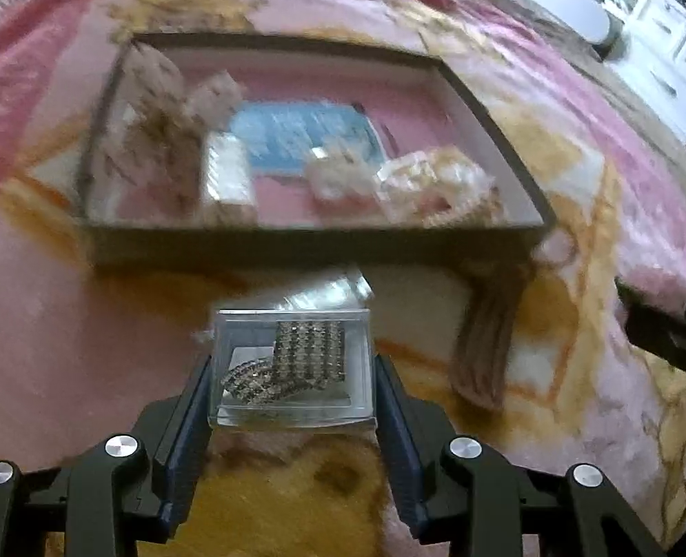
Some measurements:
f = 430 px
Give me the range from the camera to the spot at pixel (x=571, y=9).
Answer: 139.3 cm
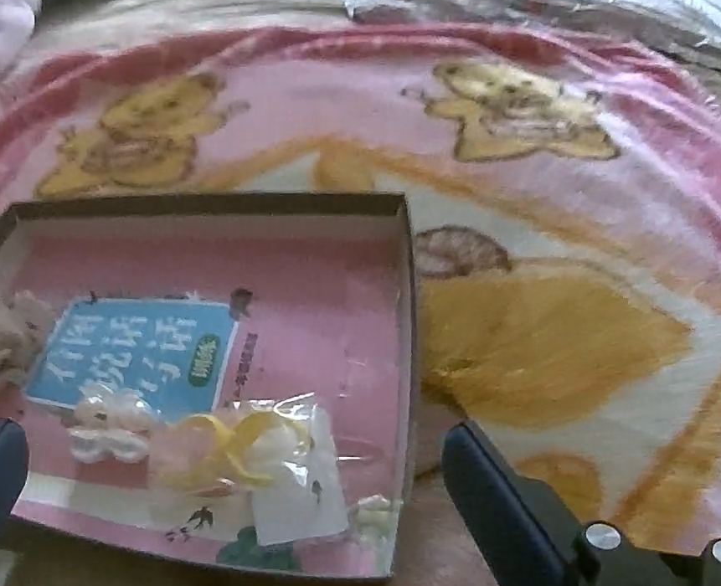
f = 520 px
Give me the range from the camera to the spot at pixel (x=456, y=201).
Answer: 37.4 cm
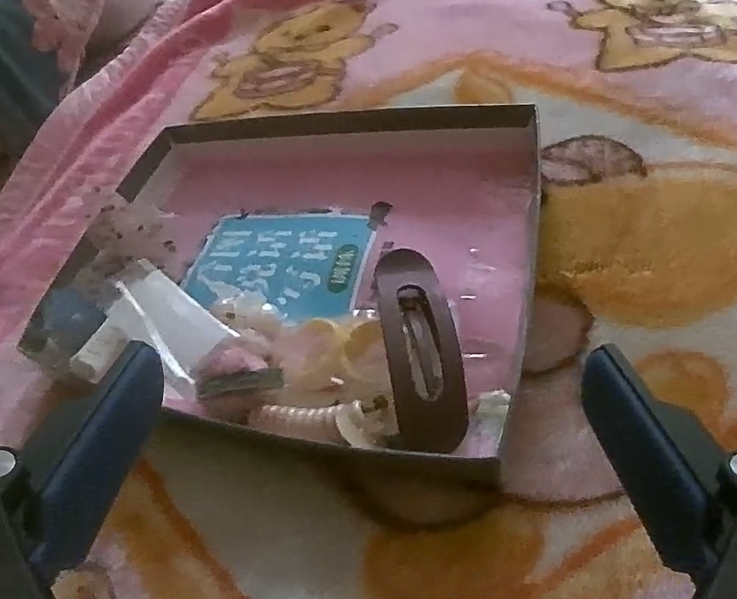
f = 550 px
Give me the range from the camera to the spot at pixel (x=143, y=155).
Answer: 40.2 cm
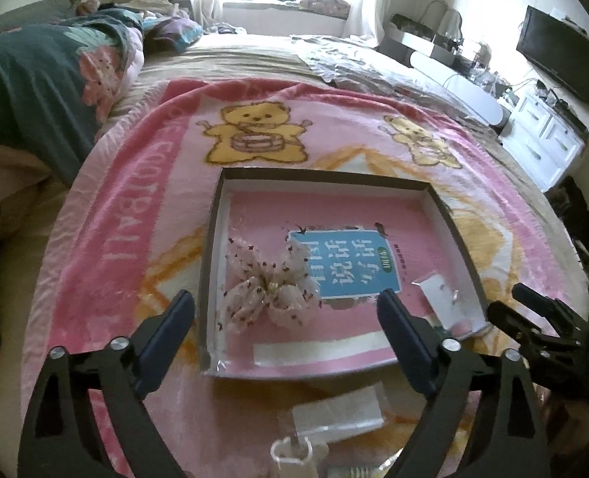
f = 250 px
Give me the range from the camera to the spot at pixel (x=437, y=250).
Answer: 30.0 cm
